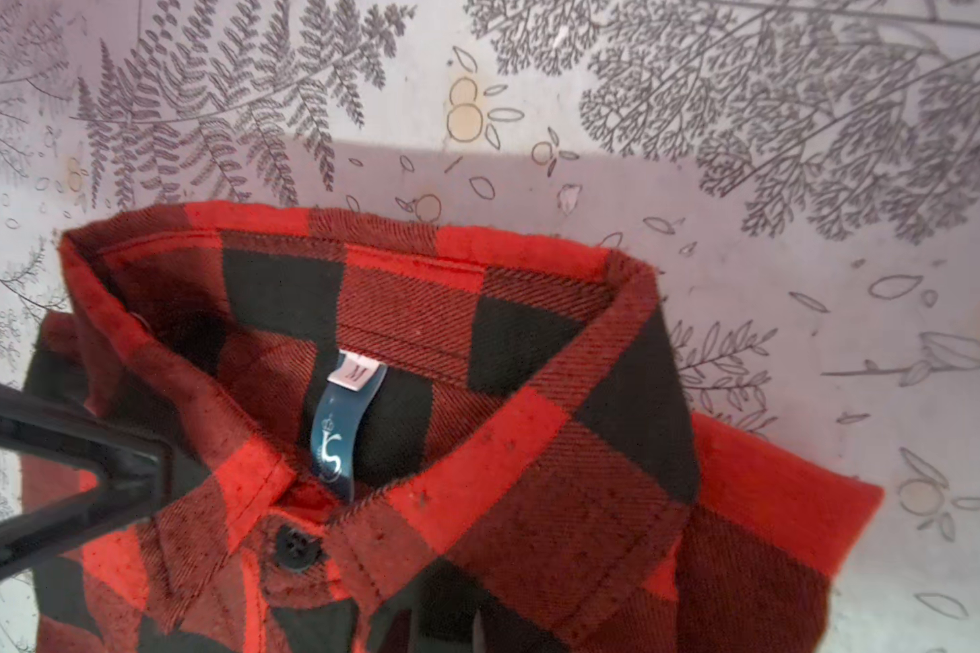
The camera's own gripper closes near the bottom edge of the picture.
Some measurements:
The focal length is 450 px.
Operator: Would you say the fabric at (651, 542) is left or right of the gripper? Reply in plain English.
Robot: In this image, the fabric sits on the gripper's right.
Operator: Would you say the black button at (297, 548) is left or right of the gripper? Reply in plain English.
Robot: In this image, the black button at (297, 548) sits on the gripper's left.
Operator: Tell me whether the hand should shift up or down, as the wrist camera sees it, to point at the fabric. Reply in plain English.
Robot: To be aimed dead at the fabric, I should move in my camera view up.
